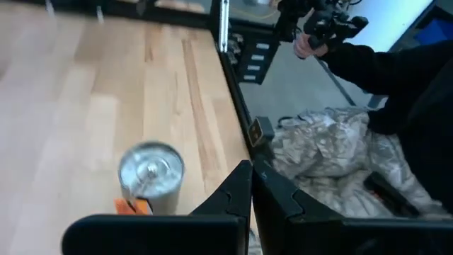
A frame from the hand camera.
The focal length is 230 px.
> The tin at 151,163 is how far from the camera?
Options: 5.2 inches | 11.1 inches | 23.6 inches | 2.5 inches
11.1 inches
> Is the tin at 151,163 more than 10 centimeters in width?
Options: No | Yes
No
